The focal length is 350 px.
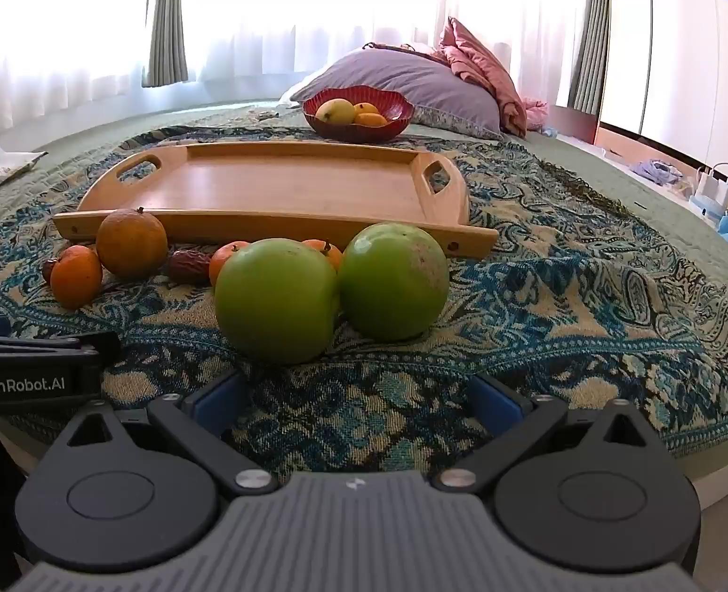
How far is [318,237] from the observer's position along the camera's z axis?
0.236m

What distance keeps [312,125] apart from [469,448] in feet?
2.096

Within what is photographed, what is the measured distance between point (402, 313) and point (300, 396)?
5.9cm

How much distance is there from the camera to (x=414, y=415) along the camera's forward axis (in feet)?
0.451

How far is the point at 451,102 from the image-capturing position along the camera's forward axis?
0.879 meters

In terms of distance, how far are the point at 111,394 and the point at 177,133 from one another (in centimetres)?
70.1

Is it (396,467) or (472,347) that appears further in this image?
(472,347)

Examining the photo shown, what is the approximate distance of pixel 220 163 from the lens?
404 millimetres

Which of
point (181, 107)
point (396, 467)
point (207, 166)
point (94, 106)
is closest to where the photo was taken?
point (396, 467)

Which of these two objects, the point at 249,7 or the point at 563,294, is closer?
the point at 563,294

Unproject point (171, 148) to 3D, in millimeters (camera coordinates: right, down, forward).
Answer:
(-263, -202, 398)

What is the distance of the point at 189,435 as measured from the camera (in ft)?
0.216

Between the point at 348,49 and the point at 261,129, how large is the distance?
1.223 metres

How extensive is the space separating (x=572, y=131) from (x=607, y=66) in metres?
0.453

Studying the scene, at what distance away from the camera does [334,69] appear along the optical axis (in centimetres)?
101.4

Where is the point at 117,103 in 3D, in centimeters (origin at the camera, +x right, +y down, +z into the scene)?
(-121.5, -95.1, 121.9)

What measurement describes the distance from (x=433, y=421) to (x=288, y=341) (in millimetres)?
68

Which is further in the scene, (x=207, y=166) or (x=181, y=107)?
(x=181, y=107)

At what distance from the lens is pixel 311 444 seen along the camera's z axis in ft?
0.406

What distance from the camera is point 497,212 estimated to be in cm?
32.7

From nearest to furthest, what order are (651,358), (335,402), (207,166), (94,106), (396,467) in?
(396,467)
(335,402)
(651,358)
(207,166)
(94,106)

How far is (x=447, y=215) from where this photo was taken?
26.3cm

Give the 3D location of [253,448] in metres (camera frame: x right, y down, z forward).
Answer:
(-0.042, 0.058, 0.119)
